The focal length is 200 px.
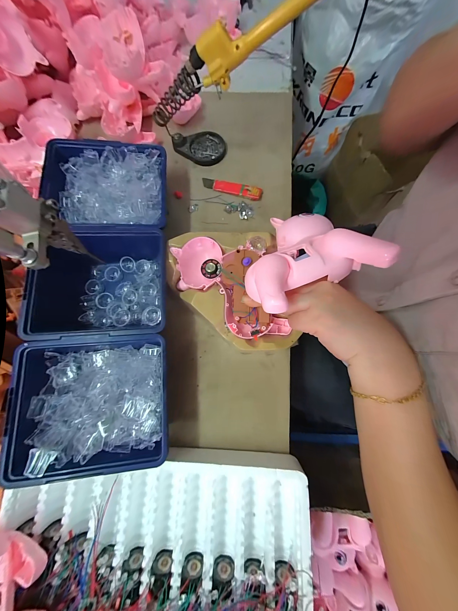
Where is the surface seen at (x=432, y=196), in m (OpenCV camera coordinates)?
(0.189, -0.101, 0.186)

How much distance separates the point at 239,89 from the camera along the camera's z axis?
1.340 feet

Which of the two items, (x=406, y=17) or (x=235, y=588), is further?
(x=406, y=17)

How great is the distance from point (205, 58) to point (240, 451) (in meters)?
0.498

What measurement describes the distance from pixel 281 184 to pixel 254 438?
0.397 m

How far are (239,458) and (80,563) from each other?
0.652 ft

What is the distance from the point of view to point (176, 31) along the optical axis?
40.5 cm

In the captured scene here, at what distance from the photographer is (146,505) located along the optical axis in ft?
0.818

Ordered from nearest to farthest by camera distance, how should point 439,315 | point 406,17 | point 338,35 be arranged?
point 439,315
point 406,17
point 338,35

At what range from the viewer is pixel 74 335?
23.8 cm

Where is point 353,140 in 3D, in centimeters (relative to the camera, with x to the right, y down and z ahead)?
(40.1, -53.1, 64.9)

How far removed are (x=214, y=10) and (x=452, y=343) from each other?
72.8 cm

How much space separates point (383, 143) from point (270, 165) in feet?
1.789

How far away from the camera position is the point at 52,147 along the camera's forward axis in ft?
0.961

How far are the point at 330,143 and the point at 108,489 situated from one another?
101.5cm

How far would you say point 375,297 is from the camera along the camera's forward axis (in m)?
0.236

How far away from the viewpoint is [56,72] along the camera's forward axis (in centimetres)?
39.8

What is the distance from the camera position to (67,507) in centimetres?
23.3

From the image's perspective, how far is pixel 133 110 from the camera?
38.2 centimetres

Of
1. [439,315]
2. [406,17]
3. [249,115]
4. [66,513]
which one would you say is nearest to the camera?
[439,315]

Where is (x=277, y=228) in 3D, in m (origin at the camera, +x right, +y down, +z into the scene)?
(0.064, -0.101, 0.265)

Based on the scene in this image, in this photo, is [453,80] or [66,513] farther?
[66,513]

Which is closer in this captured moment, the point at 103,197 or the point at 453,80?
the point at 453,80
